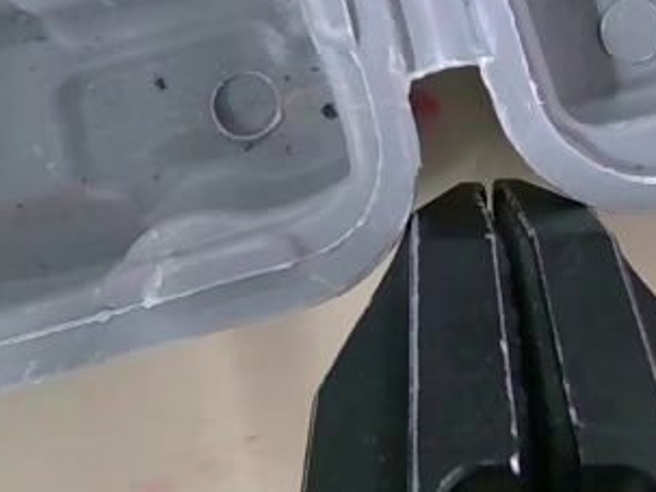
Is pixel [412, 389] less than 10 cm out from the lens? Yes.
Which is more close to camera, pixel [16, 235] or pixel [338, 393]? Pixel [338, 393].
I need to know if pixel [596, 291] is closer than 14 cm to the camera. Yes.
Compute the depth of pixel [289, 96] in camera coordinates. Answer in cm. About 9.8 cm.
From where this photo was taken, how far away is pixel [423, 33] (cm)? About 8.5 cm.
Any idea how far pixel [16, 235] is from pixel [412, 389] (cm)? About 6.0 cm.
